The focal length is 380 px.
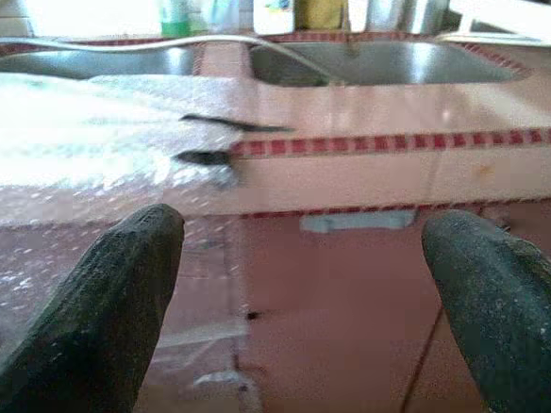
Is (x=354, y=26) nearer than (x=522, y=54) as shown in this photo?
No

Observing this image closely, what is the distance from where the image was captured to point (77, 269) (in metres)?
0.068

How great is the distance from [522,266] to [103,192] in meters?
0.332

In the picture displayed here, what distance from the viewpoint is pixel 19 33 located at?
762 millimetres

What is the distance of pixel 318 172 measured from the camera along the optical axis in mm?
372

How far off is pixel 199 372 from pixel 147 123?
445 mm

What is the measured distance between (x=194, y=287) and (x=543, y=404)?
0.422 m

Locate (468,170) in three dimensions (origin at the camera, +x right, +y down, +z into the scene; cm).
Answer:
(19.8, -3.8, 39.6)

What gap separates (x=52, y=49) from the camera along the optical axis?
714 millimetres

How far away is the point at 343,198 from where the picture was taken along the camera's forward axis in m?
0.400

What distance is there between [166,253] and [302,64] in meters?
0.733

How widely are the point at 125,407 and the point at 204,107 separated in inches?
13.43

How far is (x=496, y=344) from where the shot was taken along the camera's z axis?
0.231 feet

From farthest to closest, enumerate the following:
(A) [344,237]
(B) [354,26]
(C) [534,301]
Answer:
(B) [354,26]
(A) [344,237]
(C) [534,301]

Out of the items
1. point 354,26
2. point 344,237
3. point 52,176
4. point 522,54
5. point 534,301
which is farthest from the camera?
point 354,26

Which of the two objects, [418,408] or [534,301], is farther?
[418,408]

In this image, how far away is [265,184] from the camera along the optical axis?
1.194 feet

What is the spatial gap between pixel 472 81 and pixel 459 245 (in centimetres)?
71.0

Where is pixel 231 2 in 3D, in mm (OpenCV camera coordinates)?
(-84, -392, 725)

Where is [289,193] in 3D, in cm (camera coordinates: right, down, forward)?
(1.4, -1.3, 38.4)

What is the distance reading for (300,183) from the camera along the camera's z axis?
377 millimetres

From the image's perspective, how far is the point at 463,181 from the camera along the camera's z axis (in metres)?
0.407

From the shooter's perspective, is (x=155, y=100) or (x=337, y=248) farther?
(x=337, y=248)
